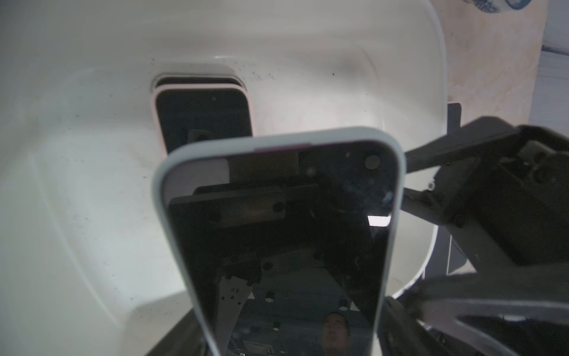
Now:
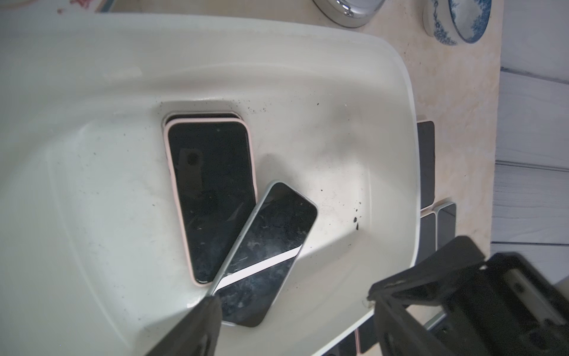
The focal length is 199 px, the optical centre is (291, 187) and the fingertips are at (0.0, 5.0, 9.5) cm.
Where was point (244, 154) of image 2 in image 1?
[245, 127]
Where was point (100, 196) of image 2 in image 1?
[85, 165]
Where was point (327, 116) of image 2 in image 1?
[341, 83]
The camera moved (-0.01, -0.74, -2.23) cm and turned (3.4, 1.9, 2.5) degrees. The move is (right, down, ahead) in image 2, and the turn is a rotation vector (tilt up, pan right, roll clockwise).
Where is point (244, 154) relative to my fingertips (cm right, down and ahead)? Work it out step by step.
Match in image 1: (245, 127)
Lens distortion: small, but non-square pixels can throw off triangulation
Estimated depth: about 21.5 cm
Right of the camera: about -5.0 cm
Down from the camera: about -3.4 cm
From the fingertips = (right, down, depth) - fingertips = (-5.0, -3.4, 21.5) - (0.0, 5.0, 9.5) = (-5.0, -8.4, 12.0) cm
Between the fingers? no
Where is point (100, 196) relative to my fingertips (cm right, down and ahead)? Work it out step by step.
Match in image 1: (85, 165)
Lens distortion: small
Without the rotation = (85, 165) rotated by (-3.4, -1.9, -2.5) degrees = (71, 186)
Parallax in x = 71 - 100 = -29 px
Pixels from centre = 71 - 291 = -220 px
Depth = (focal length * move right - pixels from centre * move ahead) / parallax = (199 * (-0.01) - (-220) * (-2.23)) / (-29) = (-1.99 - 490.6) / (-29) = -492.59 / (-29) = 17.0 cm
Right of the camera = (x - centre x) * depth / focal length = (100 - 291) * 17.0 / 199 = -16.3 cm
Down from the camera = (y - centre y) * depth / focal length = (196 - 187) * 17.0 / 199 = 0.8 cm
From the fingertips = (right, down, depth) - fingertips = (-16.3, 0.8, 17.0) - (0.0, 5.0, 9.5) = (-16.3, -4.2, 7.5) cm
Between the fingers? no
